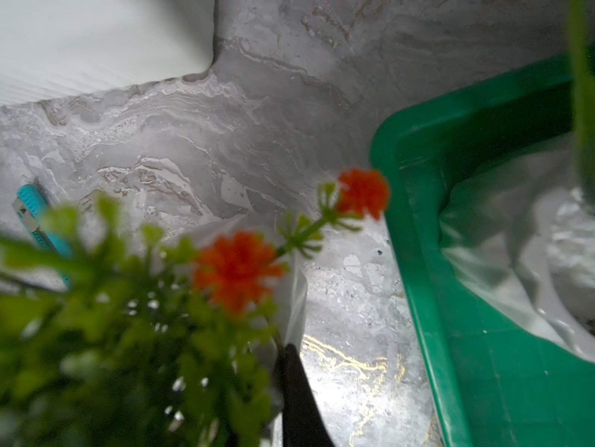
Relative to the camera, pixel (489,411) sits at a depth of 7.0 in.
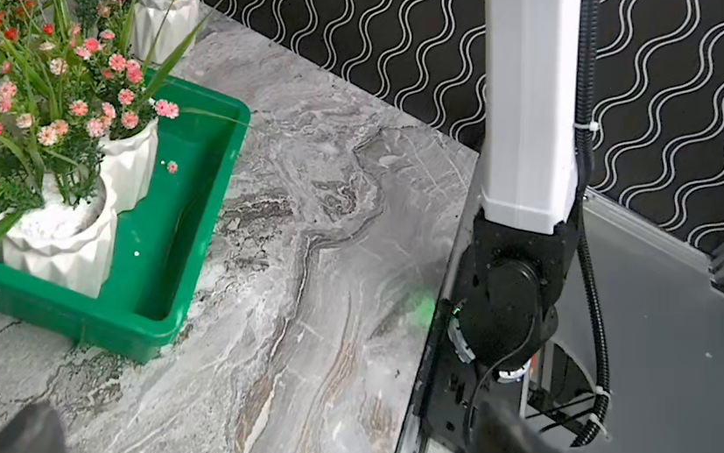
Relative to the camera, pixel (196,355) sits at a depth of 17.9 in.
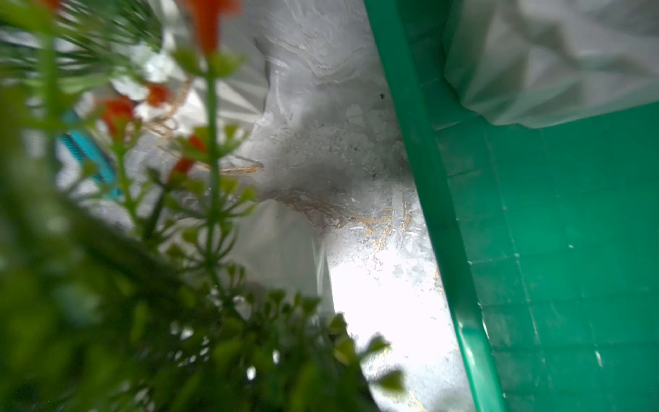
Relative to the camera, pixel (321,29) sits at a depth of 6.5 in.
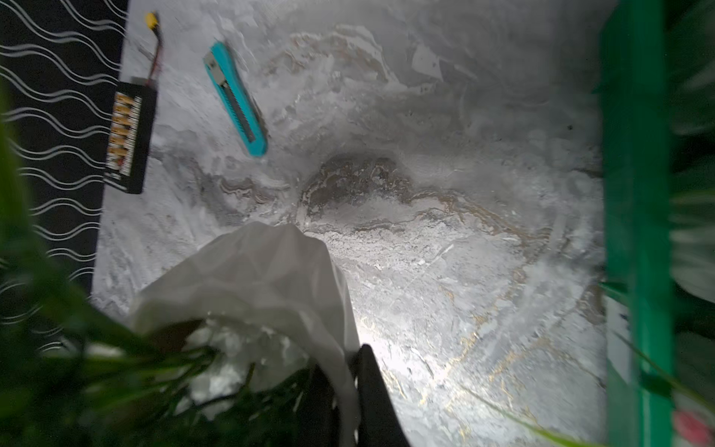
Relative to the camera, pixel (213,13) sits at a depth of 12.2 in.
